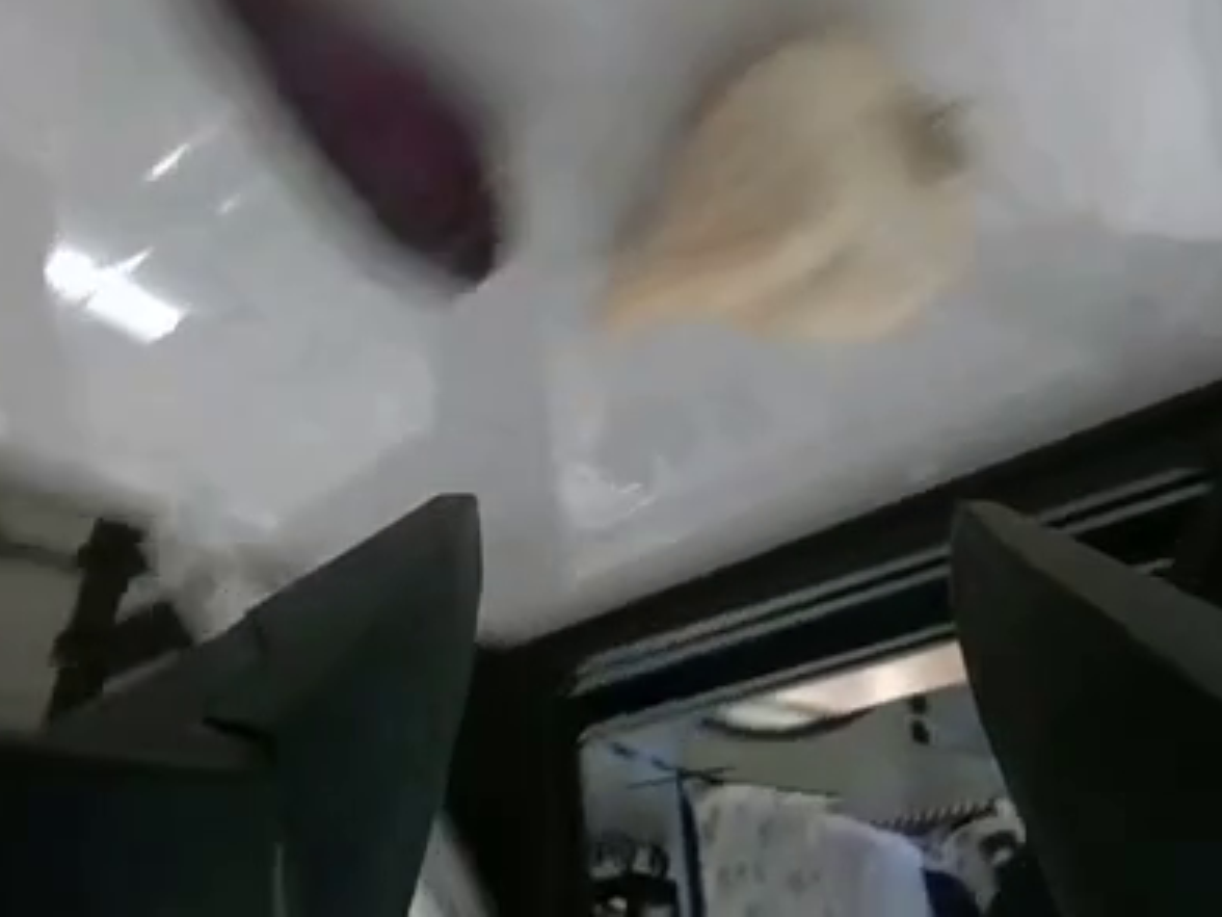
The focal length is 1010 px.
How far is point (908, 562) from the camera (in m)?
0.26
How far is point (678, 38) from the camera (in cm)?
14.3
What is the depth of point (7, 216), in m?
0.16
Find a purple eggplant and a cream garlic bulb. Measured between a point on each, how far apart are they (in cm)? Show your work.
Purple eggplant: at (353, 92), depth ≈ 13.0 cm
Cream garlic bulb: at (799, 194), depth ≈ 12.5 cm
Difference in the image plane ≈ 5.8 cm
Depth difference = 13.0 - 12.5 = 0.5 cm
Distance = √(difference in the image plane² + depth difference²) = √(5.8² + 0.5²) = 5.8 cm
